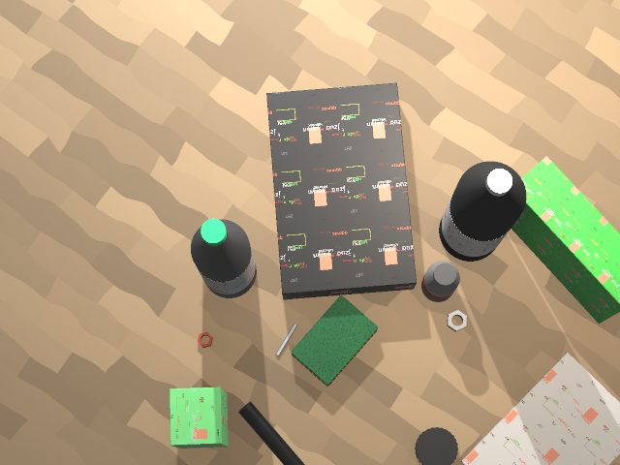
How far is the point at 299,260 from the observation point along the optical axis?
5.892 ft

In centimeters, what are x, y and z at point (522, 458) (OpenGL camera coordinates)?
(29.0, -30.9, -178.5)

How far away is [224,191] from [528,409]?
52.6 centimetres

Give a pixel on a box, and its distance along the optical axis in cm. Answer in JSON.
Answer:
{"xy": [199, 418], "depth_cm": 168.5}

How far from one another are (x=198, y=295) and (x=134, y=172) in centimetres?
20.2

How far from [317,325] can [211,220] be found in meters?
0.313

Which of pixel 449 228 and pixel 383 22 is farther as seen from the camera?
pixel 383 22

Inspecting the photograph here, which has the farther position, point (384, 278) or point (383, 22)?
point (383, 22)

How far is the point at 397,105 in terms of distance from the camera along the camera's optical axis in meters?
1.838

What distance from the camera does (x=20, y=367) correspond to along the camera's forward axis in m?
1.827

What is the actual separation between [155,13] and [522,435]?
806 millimetres

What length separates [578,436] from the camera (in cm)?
179.1

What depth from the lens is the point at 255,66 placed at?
1910mm

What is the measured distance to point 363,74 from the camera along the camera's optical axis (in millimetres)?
1907

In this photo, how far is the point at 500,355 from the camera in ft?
5.995

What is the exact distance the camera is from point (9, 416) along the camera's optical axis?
71.43 inches

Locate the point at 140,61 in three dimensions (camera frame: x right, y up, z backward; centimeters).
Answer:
(-24.7, 25.0, -191.2)
